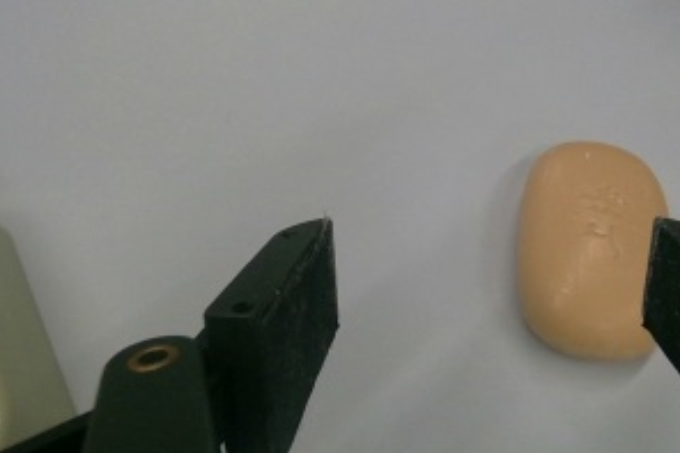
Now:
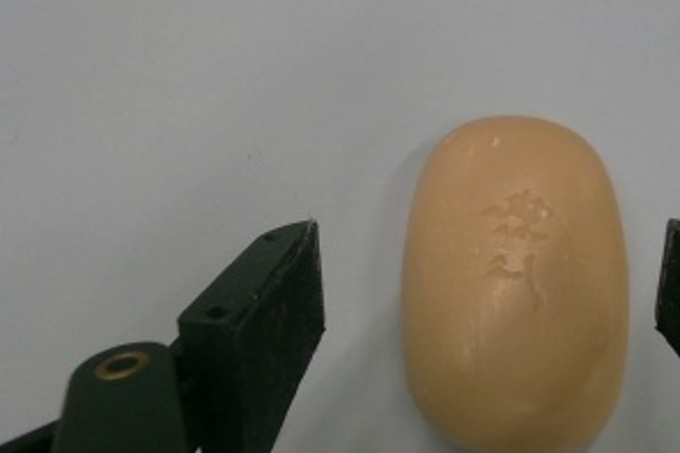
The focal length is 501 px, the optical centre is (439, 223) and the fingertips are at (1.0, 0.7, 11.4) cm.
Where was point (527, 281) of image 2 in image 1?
[610, 240]
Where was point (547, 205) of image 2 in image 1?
[623, 197]
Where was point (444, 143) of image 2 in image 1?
[549, 153]
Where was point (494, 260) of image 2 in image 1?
[588, 225]
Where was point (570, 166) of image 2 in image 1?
[638, 175]
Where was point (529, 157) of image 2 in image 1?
[610, 166]
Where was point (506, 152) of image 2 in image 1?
[594, 162]
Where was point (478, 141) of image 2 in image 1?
[574, 154]
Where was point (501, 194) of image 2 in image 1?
[592, 187]
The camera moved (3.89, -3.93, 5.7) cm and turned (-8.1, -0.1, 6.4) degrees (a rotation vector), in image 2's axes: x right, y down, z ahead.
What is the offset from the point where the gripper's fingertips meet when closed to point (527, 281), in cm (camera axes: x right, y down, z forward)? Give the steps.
In image 1: (610, 240)
Lens distortion: small
Without the rotation = (610, 240) rotated by (8.1, 0.1, -6.4) degrees = (609, 150)
Parallax in y = 150 - 281 = -131 px
Pixels from centre = 150 - 223 = -73 px
Depth = (focal length · move down - pixels from centre · move ahead) / parallax = (501 · (-3.93) - (-73) · 5.7) / (-131) = (-1968.93 - (-416.1)) / (-131) = -1552.83 / (-131) = 11.9 cm
Right of the camera = (x - centre x) · depth / focal length = (527 - 439) · 11.9 / 501 = 2.1 cm
Down from the camera = (y - centre y) · depth / focal length = (281 - 223) · 11.9 / 501 = 1.4 cm
From the fingertips = (right, down, depth) - fingertips = (2.1, 1.4, 11.9) - (1.0, 0.7, 11.4) = (1.1, 0.7, 0.5) cm
Would the fingertips close on that exact spot? yes
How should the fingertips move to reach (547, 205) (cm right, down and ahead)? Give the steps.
In image 1: (623, 197)
Lens distortion: small
Without the rotation = (623, 197) rotated by (8.1, 0.1, -6.4) degrees = (620, 104)
Parallax in y = 104 - 205 = -101 px
Pixels from centre = 104 - 223 = -119 px
Depth = (focal length · move down - pixels from centre · move ahead) / parallax = (501 · (-3.93) - (-119) · 5.7) / (-101) = (-1968.93 - (-678.3)) / (-101) = -1290.63 / (-101) = 12.8 cm
Right of the camera = (x - centre x) · depth / focal length = (547 - 439) · 12.8 / 501 = 2.8 cm
Down from the camera = (y - centre y) · depth / focal length = (205 - 223) · 12.8 / 501 = -0.5 cm
From the fingertips = (right, down, depth) - fingertips = (2.8, -0.5, 12.8) - (1.0, 0.7, 11.4) = (1.8, -1.2, 1.4) cm
Would the fingertips close on that exact spot? no
